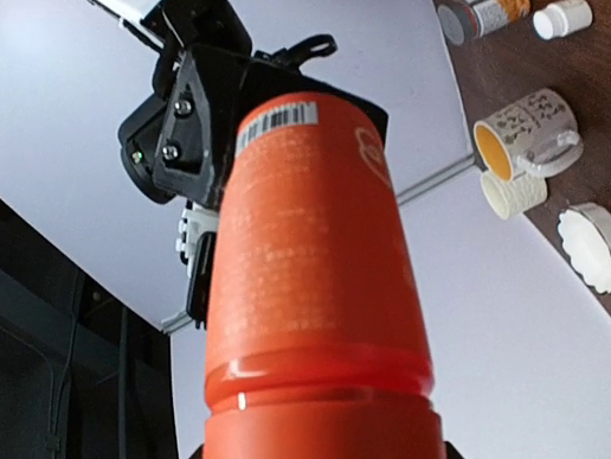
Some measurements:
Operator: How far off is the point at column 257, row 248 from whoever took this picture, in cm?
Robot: Close to 8.3 cm.
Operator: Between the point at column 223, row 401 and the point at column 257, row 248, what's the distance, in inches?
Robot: About 1.3 in apart.
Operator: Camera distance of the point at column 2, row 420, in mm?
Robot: 1806 mm or so.
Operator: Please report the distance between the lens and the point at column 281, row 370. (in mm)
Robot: It's 68 mm away.
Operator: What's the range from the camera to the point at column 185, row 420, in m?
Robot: Around 0.824 m.
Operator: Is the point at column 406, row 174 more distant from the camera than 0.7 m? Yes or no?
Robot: yes
